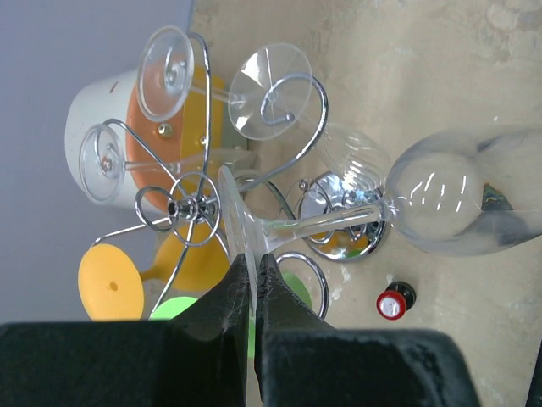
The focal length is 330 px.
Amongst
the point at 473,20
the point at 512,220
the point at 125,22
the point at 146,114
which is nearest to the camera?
the point at 512,220

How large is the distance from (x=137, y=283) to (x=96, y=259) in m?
0.046

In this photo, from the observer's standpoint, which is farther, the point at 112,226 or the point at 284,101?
the point at 112,226

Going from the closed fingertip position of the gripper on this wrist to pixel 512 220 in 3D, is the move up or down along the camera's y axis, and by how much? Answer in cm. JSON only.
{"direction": "up", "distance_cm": 1.8}

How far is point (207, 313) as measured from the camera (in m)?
0.083

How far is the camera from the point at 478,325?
16.53 inches

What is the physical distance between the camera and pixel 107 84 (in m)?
0.465

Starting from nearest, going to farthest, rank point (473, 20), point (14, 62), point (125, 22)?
point (473, 20) → point (14, 62) → point (125, 22)

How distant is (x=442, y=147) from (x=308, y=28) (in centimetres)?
49.9

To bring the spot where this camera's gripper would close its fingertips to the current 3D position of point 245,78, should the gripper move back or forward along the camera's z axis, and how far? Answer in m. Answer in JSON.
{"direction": "forward", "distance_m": 0.064}

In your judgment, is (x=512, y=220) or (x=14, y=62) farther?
(x=14, y=62)

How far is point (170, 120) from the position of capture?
0.450 meters

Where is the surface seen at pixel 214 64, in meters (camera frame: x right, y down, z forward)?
(-0.126, -0.295, 0.680)

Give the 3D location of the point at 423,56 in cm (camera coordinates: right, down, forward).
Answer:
(21.3, -21.5, 46.8)

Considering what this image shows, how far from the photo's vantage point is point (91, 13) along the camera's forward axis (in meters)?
0.581

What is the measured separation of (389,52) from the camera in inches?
19.43

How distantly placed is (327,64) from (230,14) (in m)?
0.261

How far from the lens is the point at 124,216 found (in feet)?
2.290

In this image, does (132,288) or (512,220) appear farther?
(132,288)

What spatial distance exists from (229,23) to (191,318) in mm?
708

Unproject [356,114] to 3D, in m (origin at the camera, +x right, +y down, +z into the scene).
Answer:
(0.128, -0.143, 0.516)

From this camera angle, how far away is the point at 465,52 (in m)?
0.440

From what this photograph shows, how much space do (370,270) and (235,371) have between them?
1.519 ft

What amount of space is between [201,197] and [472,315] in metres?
0.388

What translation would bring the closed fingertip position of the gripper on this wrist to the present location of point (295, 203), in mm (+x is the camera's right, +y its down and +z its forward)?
(44, -29, 419)

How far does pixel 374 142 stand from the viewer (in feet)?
1.628

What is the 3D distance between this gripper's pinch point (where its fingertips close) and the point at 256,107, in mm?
105
